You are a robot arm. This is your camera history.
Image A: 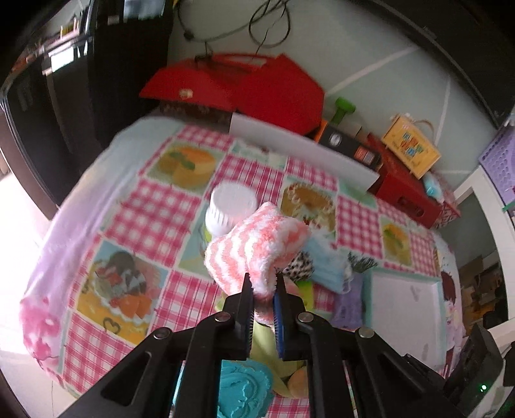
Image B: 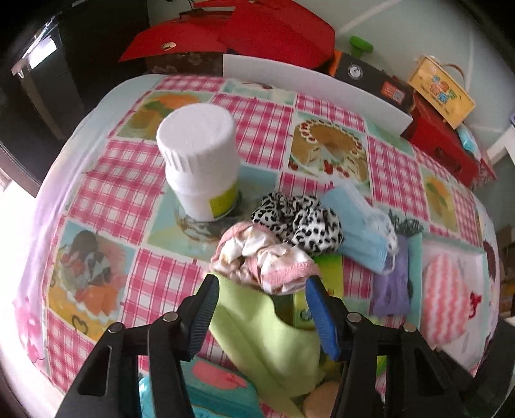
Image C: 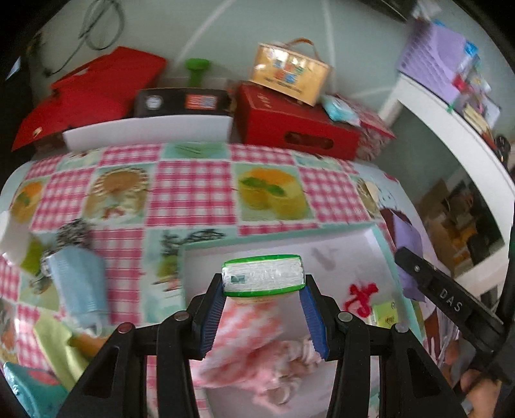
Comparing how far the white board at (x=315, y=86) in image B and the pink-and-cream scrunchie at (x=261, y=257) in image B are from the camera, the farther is the white board.
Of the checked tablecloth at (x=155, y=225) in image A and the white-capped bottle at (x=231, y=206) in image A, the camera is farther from the checked tablecloth.
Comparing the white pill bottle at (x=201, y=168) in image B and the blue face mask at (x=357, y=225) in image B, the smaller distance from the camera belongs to the white pill bottle.
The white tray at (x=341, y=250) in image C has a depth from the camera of 27.3 centimetres.
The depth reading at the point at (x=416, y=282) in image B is 16.8 centimetres.
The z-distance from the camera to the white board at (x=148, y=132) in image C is 31.6 centimetres.
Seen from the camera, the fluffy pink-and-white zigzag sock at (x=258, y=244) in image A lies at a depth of 11.6 centimetres.
